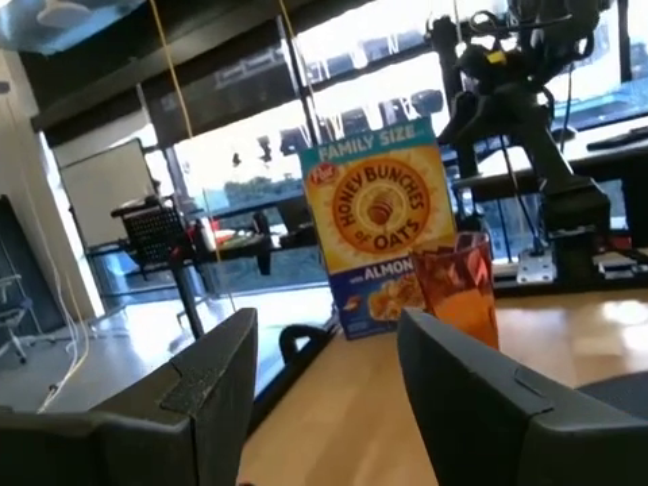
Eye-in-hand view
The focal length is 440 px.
point (643, 97) range from camera (metres):
2.81
d_depth(point (81, 253), point (585, 212)) (metres):
3.84
depth offset point (124, 317) relative to point (396, 435) (metres):
3.90
point (357, 301) camera distance (metres):
0.65
distance camera to point (173, 301) (metres):
4.27
